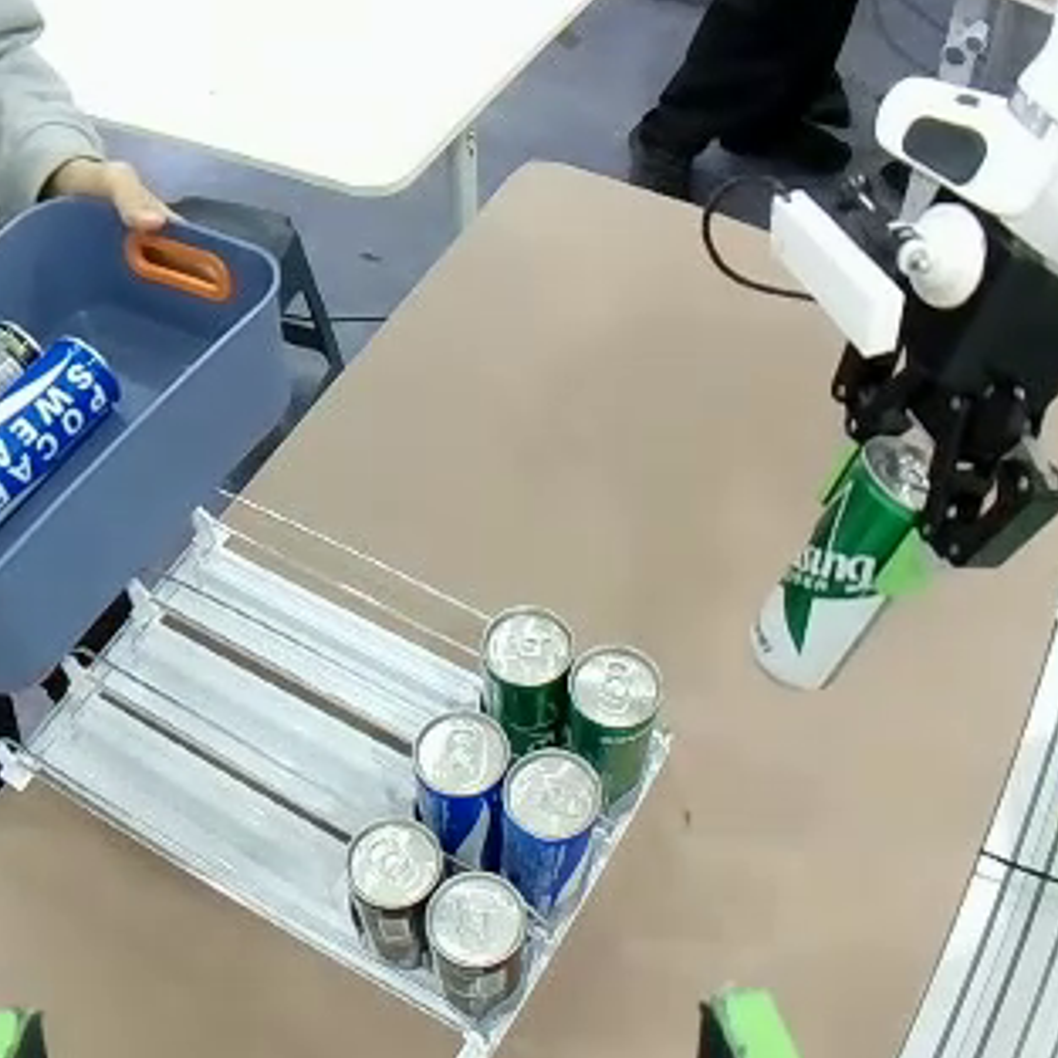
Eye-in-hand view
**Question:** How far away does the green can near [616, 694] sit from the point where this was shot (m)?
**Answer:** roughly 0.651 m

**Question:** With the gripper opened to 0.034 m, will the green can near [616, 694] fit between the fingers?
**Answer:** no

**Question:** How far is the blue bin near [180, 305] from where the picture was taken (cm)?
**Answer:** roughly 74.0 cm

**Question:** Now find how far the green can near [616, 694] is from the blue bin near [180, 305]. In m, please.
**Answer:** roughly 0.361 m

